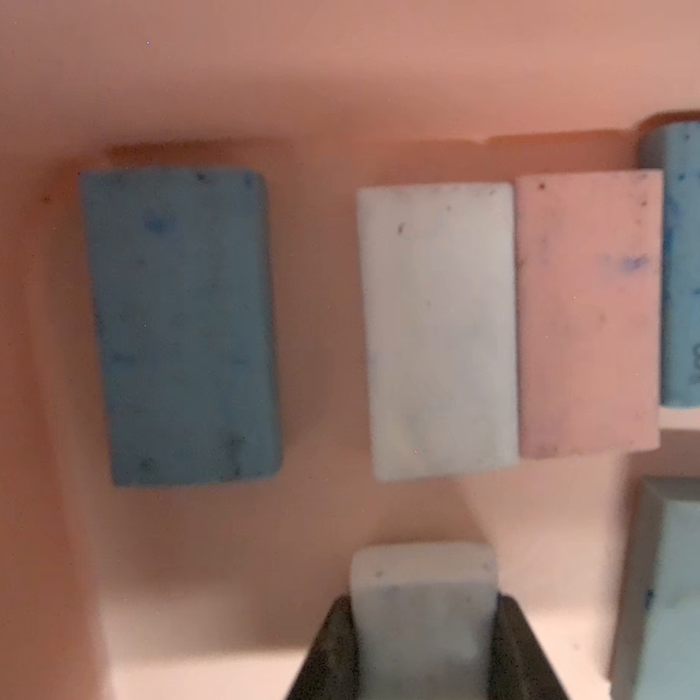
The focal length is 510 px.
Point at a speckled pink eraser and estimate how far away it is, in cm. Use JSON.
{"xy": [587, 219], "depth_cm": 8.2}
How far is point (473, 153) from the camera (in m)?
0.084
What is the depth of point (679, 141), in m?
0.082
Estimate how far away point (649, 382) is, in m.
0.087
